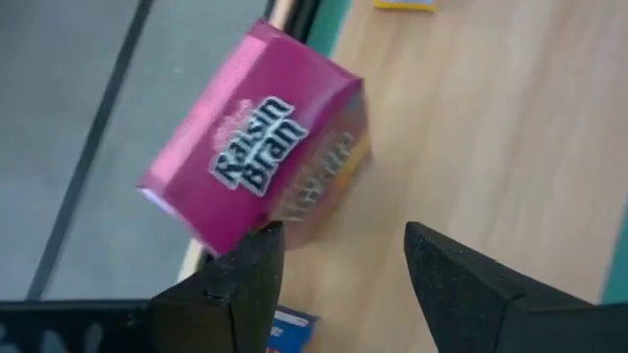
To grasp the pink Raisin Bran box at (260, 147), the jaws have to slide left.
